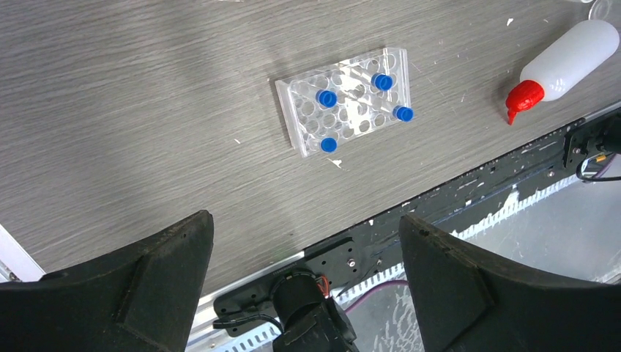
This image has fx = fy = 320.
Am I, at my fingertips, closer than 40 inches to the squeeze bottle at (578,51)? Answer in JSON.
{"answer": true}
